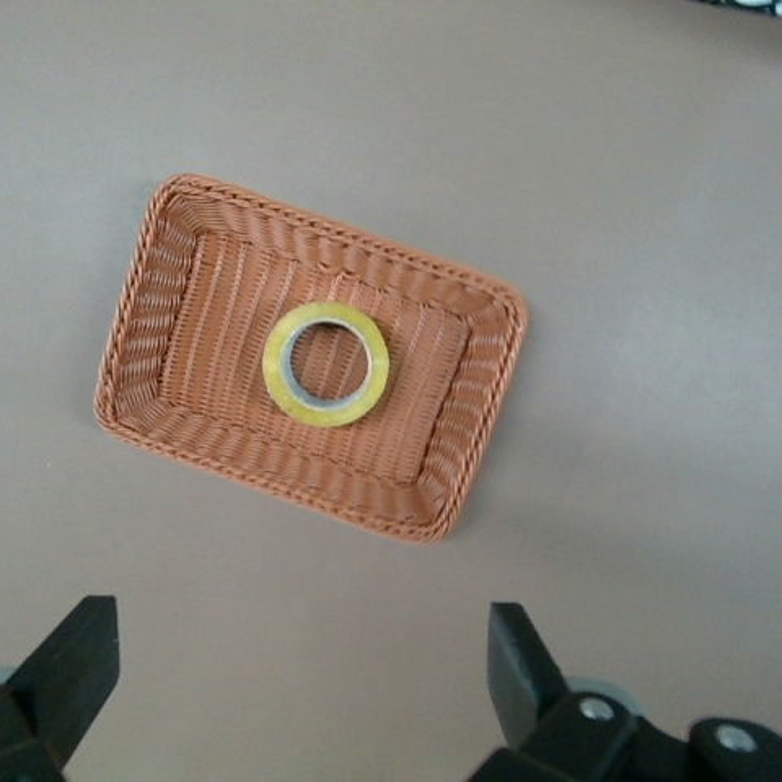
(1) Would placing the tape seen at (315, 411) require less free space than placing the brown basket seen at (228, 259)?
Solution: yes
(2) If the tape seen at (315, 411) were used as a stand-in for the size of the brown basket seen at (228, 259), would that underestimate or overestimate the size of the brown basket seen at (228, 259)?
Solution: underestimate
